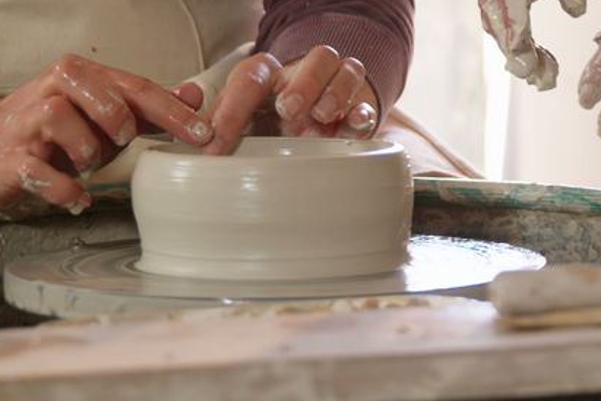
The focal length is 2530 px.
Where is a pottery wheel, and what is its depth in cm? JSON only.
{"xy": [136, 289], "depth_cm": 138.0}
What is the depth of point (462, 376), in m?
1.015
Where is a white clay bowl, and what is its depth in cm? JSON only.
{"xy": [272, 210], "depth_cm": 140.5}
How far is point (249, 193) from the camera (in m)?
1.405
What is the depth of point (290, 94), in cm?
158.6
